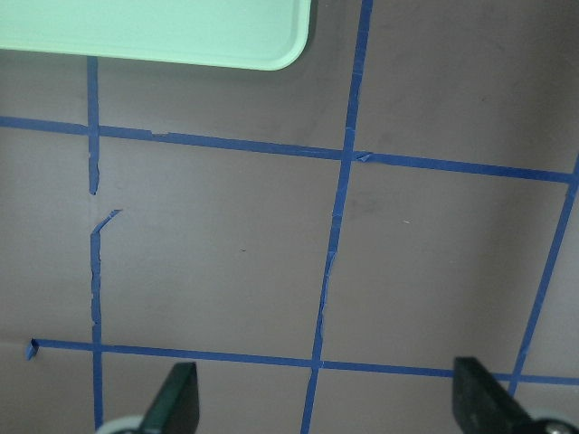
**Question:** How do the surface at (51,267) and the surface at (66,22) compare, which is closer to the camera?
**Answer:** surface at (66,22)

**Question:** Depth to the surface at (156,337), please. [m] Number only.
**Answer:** 0.459

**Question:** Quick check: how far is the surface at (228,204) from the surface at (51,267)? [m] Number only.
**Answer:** 0.196

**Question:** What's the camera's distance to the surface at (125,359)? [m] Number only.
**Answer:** 0.465

